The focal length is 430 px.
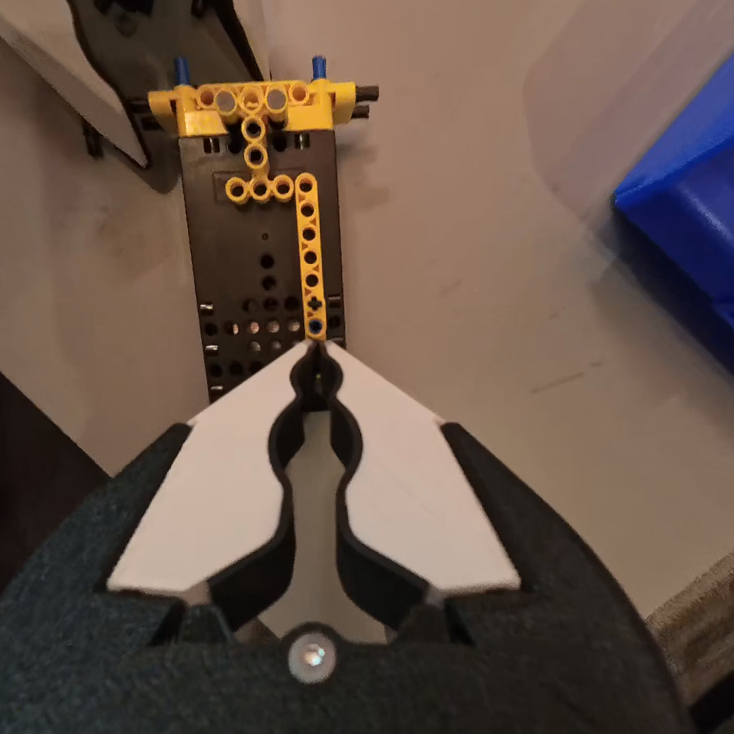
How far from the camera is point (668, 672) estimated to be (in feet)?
0.19

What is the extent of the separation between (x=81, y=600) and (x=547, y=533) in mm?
74

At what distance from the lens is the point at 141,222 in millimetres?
178

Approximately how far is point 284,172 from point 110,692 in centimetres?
15.5

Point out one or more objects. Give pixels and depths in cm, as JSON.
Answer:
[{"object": "long yellow beam", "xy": [311, 257], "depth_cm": 16.2}, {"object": "plate", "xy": [250, 257], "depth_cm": 16.0}]

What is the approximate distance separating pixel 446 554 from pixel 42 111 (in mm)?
221

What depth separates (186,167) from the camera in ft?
0.50

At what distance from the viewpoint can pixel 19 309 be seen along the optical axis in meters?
0.17

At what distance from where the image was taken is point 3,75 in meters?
0.16

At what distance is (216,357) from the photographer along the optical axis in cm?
16.4

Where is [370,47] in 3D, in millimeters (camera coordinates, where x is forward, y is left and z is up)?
(187, 1, 132)

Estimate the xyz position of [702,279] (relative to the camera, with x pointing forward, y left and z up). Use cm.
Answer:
(18.5, -12.9, 3.3)

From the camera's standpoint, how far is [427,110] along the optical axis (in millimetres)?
193

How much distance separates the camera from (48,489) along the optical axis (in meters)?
0.27
